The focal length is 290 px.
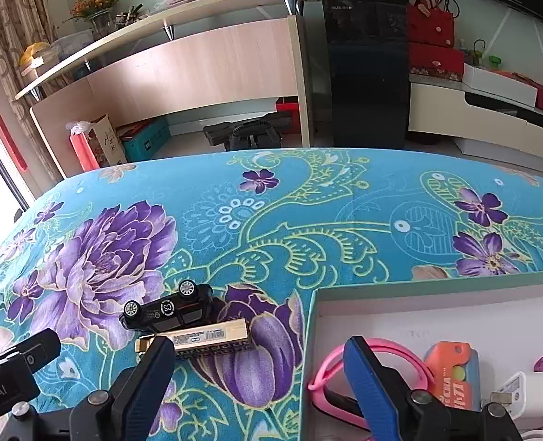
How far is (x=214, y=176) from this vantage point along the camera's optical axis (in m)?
0.340

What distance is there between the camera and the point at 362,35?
34.87 inches

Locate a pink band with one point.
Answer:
[326, 370]

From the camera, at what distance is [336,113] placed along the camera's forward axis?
3.727 feet

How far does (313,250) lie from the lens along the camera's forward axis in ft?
0.768

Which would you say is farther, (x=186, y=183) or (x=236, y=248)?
(x=186, y=183)

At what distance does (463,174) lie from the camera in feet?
0.936

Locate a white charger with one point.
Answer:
(537, 388)

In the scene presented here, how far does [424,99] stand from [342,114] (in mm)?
377

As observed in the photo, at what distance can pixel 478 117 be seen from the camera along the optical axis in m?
0.977

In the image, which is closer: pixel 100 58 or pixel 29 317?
pixel 29 317

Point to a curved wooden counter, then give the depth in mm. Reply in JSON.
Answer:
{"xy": [211, 67], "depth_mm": 1228}

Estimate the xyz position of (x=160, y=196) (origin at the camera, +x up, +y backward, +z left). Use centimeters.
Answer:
(3.3, -33.2, 13.6)

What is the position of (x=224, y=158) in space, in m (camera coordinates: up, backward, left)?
(0.085, -0.374, 0.062)

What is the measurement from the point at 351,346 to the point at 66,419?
10.8 cm

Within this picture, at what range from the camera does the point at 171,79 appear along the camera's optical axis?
1281 mm

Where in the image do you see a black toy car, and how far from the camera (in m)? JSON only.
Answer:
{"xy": [167, 307], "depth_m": 0.178}

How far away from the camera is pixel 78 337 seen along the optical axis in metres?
0.192

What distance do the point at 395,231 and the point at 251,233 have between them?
12.9cm

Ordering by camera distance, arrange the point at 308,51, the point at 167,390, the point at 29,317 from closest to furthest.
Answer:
the point at 167,390 → the point at 29,317 → the point at 308,51

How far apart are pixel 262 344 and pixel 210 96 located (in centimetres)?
139.9
